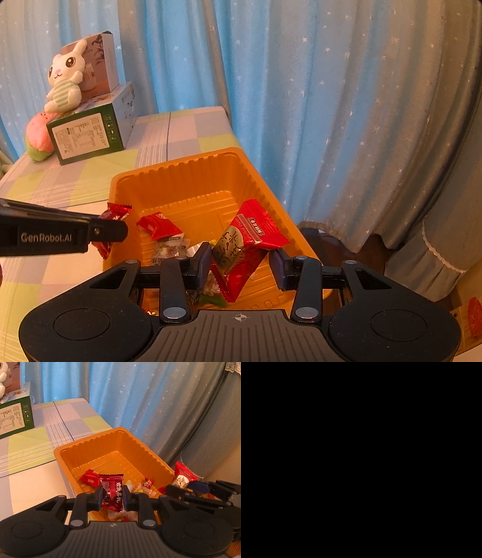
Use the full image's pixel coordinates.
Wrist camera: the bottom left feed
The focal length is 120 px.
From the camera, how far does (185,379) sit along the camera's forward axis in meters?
0.669

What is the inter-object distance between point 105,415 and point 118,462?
0.571 meters

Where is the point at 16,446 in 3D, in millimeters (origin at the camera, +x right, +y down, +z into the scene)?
(-322, -40, 284)

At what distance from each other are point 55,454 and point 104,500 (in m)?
0.160

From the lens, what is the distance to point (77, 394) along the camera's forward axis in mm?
607

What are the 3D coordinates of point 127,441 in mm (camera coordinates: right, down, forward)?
(20, -54, 353)

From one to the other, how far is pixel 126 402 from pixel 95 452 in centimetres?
54.2

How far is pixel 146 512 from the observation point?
7.3 centimetres

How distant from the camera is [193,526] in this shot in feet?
0.172

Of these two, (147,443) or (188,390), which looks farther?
(147,443)

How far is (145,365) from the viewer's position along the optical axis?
584 millimetres

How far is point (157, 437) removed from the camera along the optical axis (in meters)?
1.074

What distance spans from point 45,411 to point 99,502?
53.2cm

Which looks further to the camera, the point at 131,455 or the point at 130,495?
the point at 131,455

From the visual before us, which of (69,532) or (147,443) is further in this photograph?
(147,443)

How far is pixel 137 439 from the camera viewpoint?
0.339 metres

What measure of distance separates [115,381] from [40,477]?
658 millimetres

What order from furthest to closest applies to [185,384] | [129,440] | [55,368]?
1. [185,384]
2. [55,368]
3. [129,440]

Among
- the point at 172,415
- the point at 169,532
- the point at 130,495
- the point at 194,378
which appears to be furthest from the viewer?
the point at 172,415

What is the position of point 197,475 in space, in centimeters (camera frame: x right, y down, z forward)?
(75.8, 15.4, 103.3)

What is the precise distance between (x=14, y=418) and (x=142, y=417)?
857mm

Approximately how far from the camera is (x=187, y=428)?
1.035 m

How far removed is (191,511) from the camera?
0.066m
